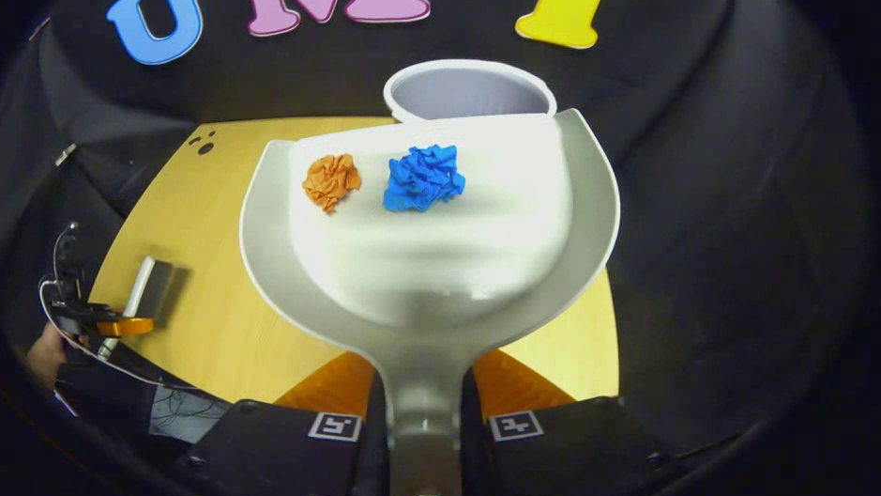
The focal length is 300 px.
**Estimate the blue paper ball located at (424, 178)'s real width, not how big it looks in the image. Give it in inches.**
My estimate is 1.7 inches.

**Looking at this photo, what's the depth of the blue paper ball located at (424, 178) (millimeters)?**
168 millimeters from the camera.

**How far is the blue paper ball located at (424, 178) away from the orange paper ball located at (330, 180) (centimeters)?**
Approximately 5.8 centimeters.

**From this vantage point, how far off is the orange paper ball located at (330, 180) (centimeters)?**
The depth is 17.7 centimeters.

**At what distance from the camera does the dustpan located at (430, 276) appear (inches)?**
Approximately 6.0 inches.

